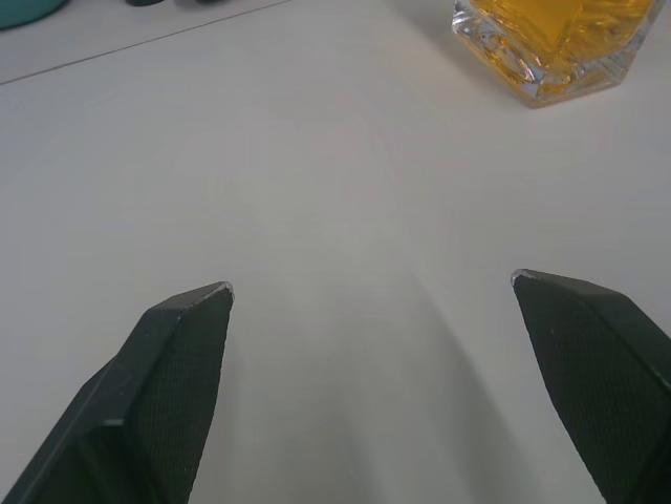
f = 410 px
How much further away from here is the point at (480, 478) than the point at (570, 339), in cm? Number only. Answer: 3.1
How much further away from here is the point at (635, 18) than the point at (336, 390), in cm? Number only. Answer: 5.4
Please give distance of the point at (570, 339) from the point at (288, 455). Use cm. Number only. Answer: 7.6
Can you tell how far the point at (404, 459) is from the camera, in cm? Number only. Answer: 11.2
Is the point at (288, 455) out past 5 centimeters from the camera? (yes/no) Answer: Yes
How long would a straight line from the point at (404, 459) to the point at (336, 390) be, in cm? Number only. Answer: 2.7
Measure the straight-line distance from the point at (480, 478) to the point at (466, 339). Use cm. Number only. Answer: 4.0
